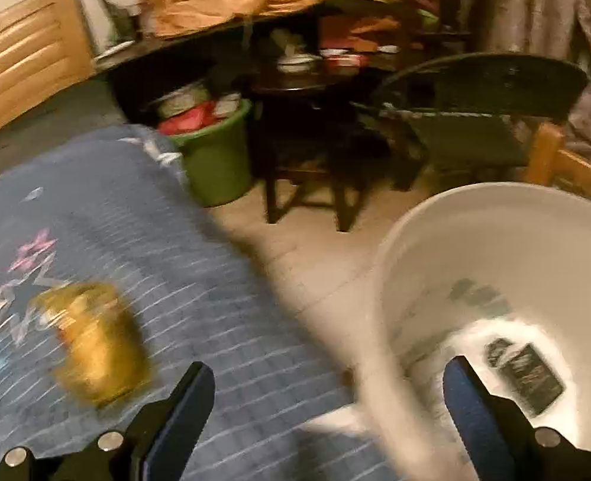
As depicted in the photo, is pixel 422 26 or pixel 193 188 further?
pixel 193 188

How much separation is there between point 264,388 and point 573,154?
41.0cm

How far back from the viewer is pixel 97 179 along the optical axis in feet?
1.477

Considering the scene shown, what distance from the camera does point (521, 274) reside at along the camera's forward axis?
295 mm

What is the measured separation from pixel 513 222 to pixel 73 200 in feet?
1.633

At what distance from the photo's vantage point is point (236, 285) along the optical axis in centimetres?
27.0

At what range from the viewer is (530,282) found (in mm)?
296

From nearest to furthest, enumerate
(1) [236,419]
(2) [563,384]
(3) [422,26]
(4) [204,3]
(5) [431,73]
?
1. (1) [236,419]
2. (2) [563,384]
3. (5) [431,73]
4. (3) [422,26]
5. (4) [204,3]

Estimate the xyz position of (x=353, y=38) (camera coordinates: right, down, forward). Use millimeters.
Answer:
(183, -706, 1110)

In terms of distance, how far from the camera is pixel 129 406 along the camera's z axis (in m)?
0.175

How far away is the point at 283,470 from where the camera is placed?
14.2cm

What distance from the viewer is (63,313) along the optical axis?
7.73 inches

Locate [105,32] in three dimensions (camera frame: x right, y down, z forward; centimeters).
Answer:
(-90.9, -98.6, 132.8)

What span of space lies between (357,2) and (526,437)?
124.8 cm

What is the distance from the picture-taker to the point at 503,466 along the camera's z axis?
0.060 meters

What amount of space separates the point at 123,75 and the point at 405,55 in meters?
0.881

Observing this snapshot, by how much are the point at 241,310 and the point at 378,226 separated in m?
0.917

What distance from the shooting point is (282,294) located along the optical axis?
0.944 metres

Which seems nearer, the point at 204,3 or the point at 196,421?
the point at 196,421

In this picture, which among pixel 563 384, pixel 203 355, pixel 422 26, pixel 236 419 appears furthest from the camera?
pixel 422 26

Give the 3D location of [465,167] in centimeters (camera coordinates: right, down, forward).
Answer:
(41.2, -18.8, 81.1)

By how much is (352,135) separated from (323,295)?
0.664 meters
